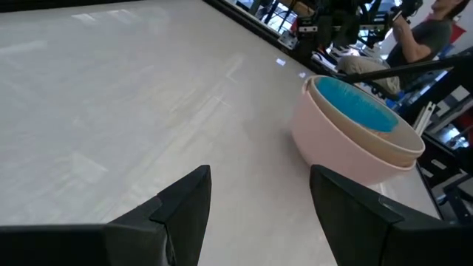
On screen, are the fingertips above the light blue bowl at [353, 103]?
No.
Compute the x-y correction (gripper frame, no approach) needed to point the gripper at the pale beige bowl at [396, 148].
To center the pale beige bowl at [396, 148] on the tool axis, the gripper moves 15.8 cm to the right and 4.4 cm down.
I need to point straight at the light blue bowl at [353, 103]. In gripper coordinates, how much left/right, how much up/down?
The alignment correction needed for the light blue bowl at [353, 103] in the gripper's own frame is 17.2 cm to the right and 2.6 cm down.
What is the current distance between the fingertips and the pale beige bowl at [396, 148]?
The fingertips are 21.4 cm from the pale beige bowl at [396, 148].
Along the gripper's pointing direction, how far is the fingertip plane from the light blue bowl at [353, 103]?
Around 27.8 cm to go.
